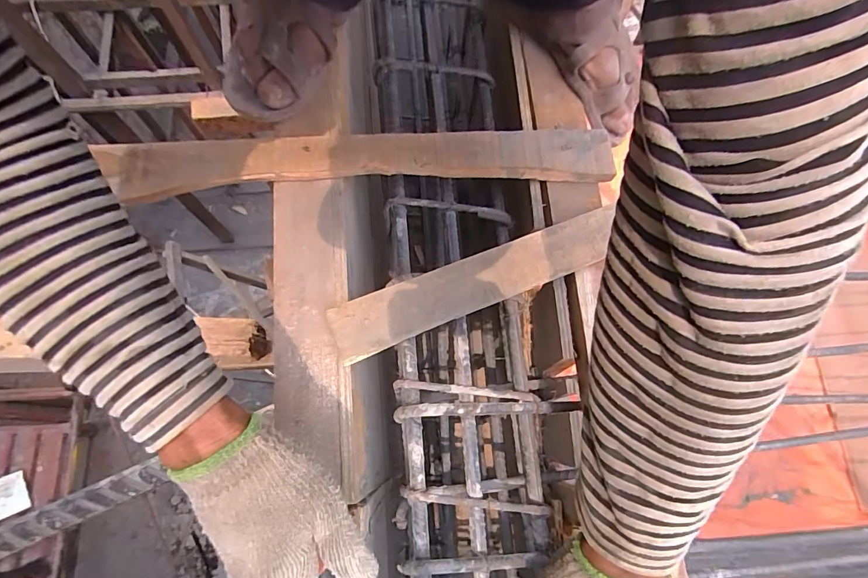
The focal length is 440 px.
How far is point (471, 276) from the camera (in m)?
0.417
